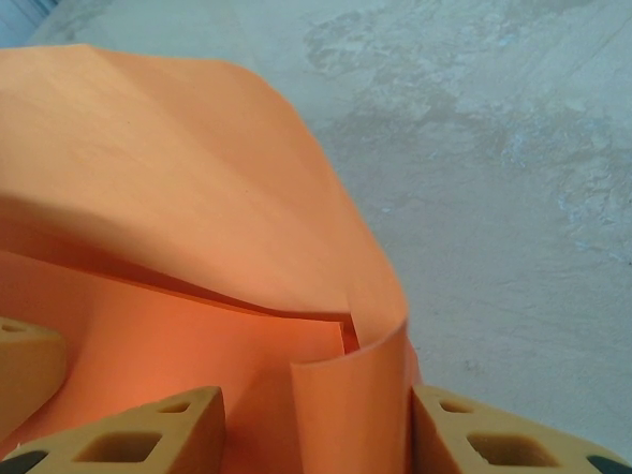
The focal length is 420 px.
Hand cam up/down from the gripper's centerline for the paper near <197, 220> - Up.
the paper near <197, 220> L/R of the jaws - Left.
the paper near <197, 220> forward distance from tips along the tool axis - 0.021 meters.
